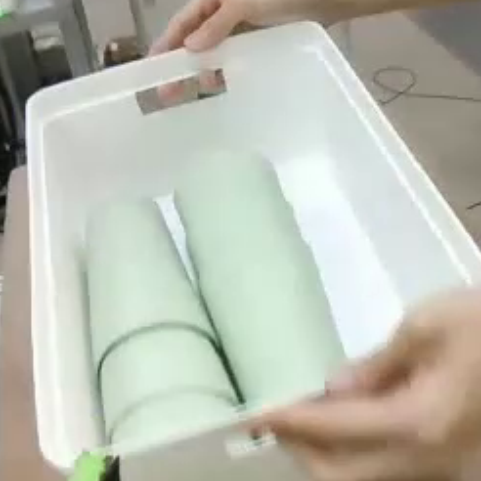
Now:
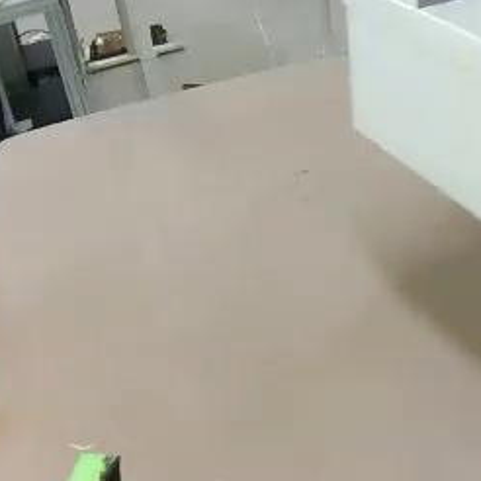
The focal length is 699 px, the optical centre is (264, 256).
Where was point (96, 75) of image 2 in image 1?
hidden
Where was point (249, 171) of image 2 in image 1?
hidden
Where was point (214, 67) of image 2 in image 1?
hidden
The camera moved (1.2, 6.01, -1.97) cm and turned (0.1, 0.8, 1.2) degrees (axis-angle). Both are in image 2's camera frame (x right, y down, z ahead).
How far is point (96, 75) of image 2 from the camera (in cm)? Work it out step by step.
Same point in image 1: hidden, so can't triangulate
Estimated depth ≈ 342.4 cm
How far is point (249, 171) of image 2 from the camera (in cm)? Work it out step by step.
Same point in image 1: hidden, so can't triangulate
Estimated depth ≈ 94.0 cm
